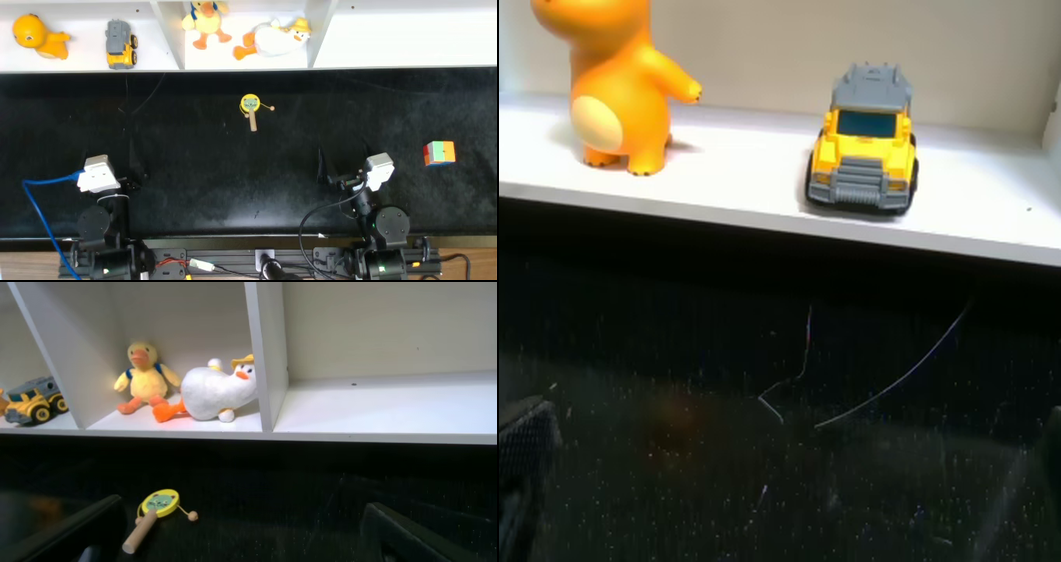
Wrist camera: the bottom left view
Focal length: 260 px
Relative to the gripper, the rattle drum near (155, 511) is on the left.
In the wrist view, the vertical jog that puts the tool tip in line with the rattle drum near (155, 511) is 7.2 inches down.
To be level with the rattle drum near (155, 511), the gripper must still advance 6.4 inches.
